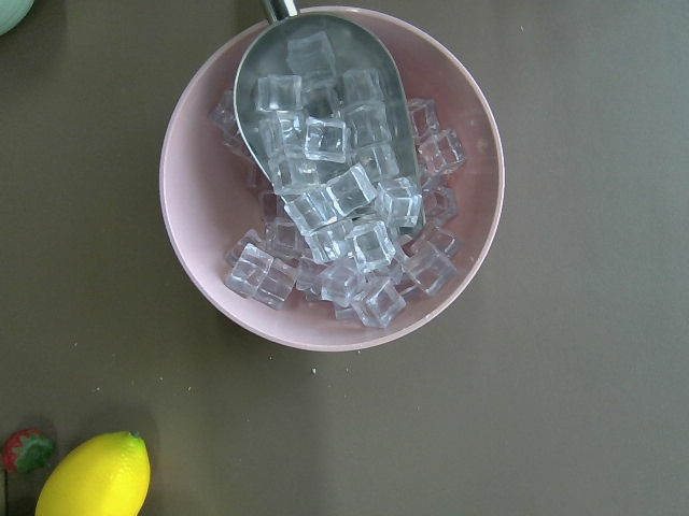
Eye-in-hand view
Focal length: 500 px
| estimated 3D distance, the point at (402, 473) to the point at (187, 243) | 23.5 cm |
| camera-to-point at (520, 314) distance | 37.6 cm |
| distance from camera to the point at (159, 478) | 38.8 cm |
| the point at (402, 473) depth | 37.9 cm |
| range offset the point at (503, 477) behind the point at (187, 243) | 7.5 cm |
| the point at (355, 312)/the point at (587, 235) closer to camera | the point at (355, 312) |
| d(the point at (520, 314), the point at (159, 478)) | 30.6 cm |
